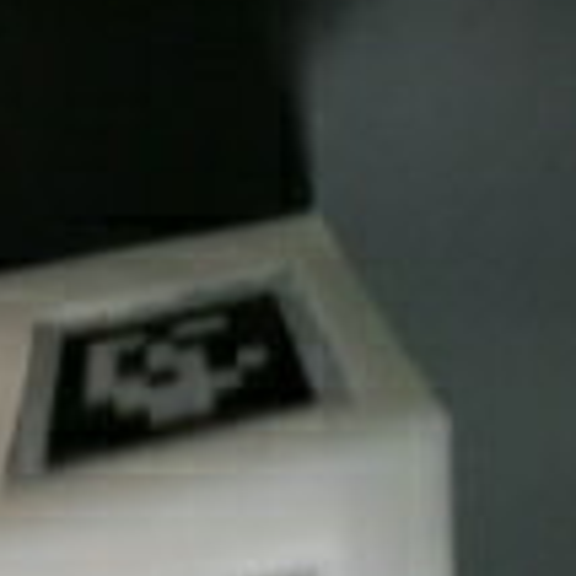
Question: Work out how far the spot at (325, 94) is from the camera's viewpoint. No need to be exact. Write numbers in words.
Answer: ninety-nine millimetres

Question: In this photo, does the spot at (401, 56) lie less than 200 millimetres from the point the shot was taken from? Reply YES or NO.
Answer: YES

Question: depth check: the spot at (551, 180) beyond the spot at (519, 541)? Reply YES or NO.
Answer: NO

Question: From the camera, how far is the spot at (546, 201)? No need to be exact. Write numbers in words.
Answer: one hundred five millimetres

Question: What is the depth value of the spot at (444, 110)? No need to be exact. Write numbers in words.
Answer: ninety-nine millimetres

